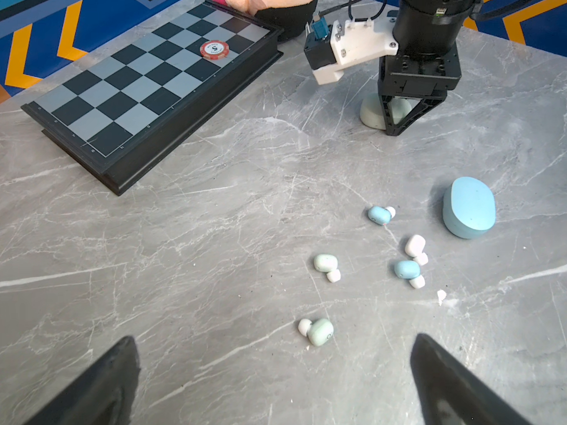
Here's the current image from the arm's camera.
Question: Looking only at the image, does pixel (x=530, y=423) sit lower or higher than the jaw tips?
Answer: lower

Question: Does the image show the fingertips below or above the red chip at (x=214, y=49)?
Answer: below

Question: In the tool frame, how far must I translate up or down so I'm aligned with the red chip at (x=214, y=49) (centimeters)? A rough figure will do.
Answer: up 8cm

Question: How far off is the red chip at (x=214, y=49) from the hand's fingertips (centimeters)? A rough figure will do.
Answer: 39cm

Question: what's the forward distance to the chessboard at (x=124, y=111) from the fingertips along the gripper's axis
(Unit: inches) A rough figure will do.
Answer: 11in

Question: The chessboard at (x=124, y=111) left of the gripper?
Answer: yes

